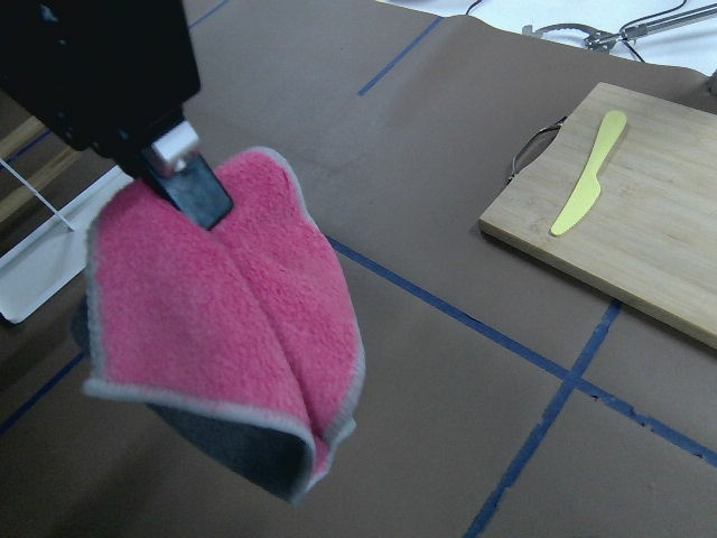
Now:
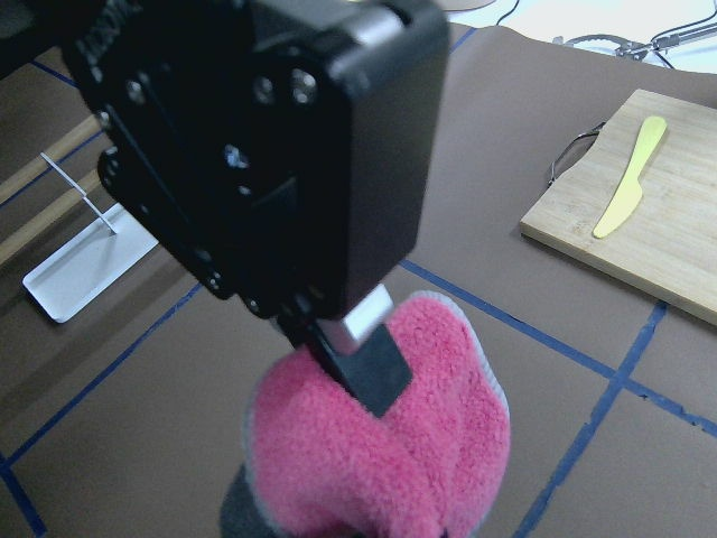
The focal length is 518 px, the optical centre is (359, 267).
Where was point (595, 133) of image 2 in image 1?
[556, 128]
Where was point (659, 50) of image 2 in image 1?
[627, 40]
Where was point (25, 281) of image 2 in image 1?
out of view
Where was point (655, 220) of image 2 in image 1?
[613, 217]
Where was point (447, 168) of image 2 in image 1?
[409, 163]
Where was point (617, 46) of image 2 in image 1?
[586, 35]
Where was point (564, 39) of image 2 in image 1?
[533, 28]
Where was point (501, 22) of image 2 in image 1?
[470, 12]
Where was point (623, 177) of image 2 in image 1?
[582, 173]
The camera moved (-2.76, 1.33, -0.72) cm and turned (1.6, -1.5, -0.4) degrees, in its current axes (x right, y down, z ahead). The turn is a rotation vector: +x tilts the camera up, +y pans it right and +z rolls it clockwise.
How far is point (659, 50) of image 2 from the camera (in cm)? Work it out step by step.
Match in image 1: (627, 40)
Lens distortion: small
With the camera's turn undone = (627, 40) rotated by (-1.6, 1.5, 0.4) degrees = (643, 56)
Disparity in x = 643 - 659 = -16 px
Pixels from centre = 643 - 359 = 284 px
Depth = (focal length * move right - pixels from centre * move ahead) / disparity = (518 * (-2.76) - 284 * (-0.72)) / (-16) = (-1429.68 - (-204.48)) / (-16) = -1225.2 / (-16) = 76.6 cm
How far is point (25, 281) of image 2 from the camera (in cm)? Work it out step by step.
Match in image 1: out of view, so can't triangulate
Estimated depth: about 64.3 cm
